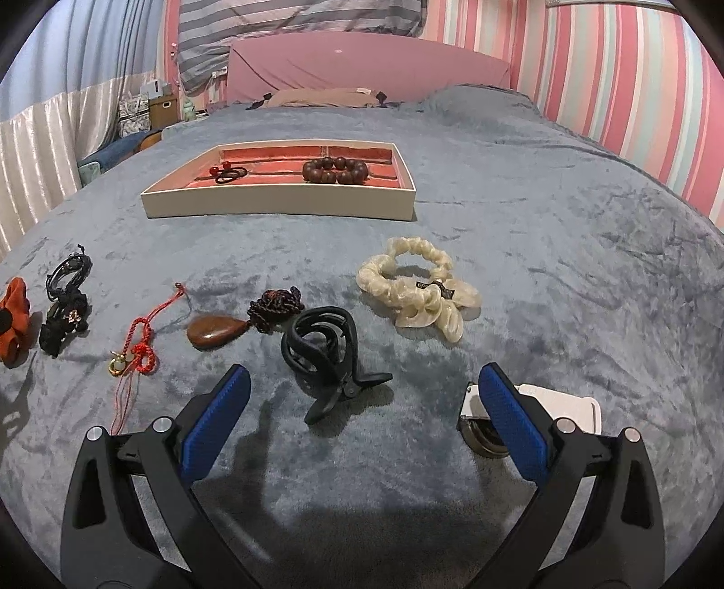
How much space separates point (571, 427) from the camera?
5.8 centimetres

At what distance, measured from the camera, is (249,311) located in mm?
158

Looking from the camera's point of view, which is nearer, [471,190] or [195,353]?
[195,353]

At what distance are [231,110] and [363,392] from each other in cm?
163.9

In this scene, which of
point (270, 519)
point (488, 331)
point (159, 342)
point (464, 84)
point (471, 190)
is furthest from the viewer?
point (464, 84)

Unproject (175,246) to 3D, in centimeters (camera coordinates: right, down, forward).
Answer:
(-17.7, -4.0, 22.2)

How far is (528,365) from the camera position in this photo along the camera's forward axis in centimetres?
15.5

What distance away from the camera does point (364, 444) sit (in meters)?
0.120

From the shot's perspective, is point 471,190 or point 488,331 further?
point 471,190

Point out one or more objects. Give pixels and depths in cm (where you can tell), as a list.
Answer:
- black hair tie (229, 175)
- red cord charm (136, 354)
- wooden bead bracelet (335, 170)
- brown pendant (215, 331): 15.0 cm
- tray (276, 202): 26.8 cm
- cream scrunchie (419, 288): 16.6 cm

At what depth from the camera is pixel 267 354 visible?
150 mm

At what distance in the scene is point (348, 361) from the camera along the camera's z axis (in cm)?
12.8

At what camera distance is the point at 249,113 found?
104.6cm

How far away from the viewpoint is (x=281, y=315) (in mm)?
157

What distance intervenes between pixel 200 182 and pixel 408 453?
436mm

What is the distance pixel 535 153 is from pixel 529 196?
0.292m

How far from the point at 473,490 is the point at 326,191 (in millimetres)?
266

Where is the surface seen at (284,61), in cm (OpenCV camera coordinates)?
(-51.6, -150.5, 135.6)
